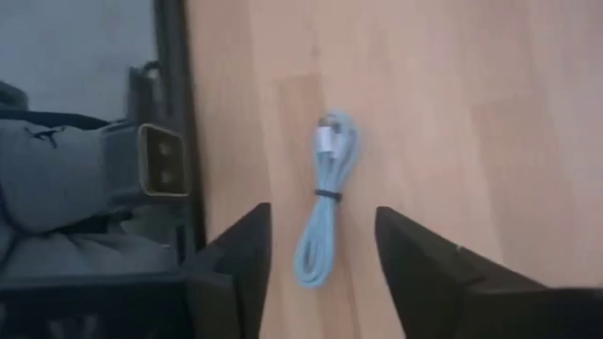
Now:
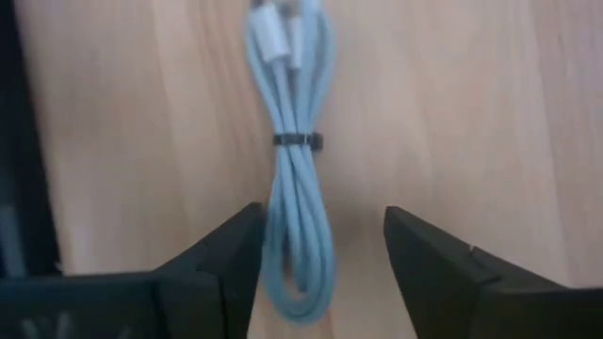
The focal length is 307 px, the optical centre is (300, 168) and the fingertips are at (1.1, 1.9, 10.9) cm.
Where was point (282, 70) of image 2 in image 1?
[326, 159]
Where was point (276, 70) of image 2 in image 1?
[323, 158]
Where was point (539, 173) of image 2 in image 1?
[482, 214]
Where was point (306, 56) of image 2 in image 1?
[341, 153]
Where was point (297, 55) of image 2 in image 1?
[336, 151]
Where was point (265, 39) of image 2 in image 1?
[319, 142]
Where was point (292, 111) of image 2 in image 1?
[326, 179]
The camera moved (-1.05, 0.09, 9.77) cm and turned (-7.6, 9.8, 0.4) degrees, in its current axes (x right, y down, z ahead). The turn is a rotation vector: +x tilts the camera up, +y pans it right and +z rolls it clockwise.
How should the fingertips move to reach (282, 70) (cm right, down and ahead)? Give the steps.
Match in image 1: (326, 159)
Lens distortion: small
Without the rotation = (326, 159) rotated by (7.6, -9.8, -0.4) degrees = (273, 118)
Disparity in y = 118 - 70 = 48 px
Pixels from centre = 118 - 168 = -50 px
Depth = (focal length * move down - pixels from centre * move ahead) / disparity = (307 * 0.09 - (-50) * 9.77) / 48 = (27.63 - (-488.5)) / 48 = 516.13 / 48 = 10.8 cm
Right of the camera = (x - centre x) * depth / focal length = (282 - 300) * 10.8 / 307 = -0.6 cm
Down from the camera = (y - centre y) * depth / focal length = (70 - 168) * 10.8 / 307 = -3.4 cm
From the fingertips = (right, down, depth) - fingertips = (-0.6, -3.4, 10.8) - (1.1, 1.9, 10.9) = (-1.7, -5.3, -0.1) cm
Between the fingers? no
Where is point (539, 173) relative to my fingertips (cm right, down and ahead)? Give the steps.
Match in image 1: (482, 214)
Lens distortion: small
Without the rotation = (482, 214) rotated by (7.6, -9.8, -0.4) degrees = (416, 170)
Disparity in x = 416 - 539 = -123 px
Pixels from centre = 416 - 300 = 116 px
Depth = (focal length * move right - pixels from centre * move ahead) / disparity = (307 * (-1.05) - 116 * 9.77) / (-123) = (-322.35 - 1133.32) / (-123) = -1455.67 / (-123) = 11.8 cm
Right of the camera = (x - centre x) * depth / focal length = (539 - 300) * 11.8 / 307 = 9.2 cm
Down from the camera = (y - centre y) * depth / focal length = (173 - 168) * 11.8 / 307 = 0.2 cm
From the fingertips = (right, down, depth) - fingertips = (9.2, 0.2, 11.8) - (1.1, 1.9, 10.9) = (8.1, -1.7, 0.9) cm
Between the fingers? no
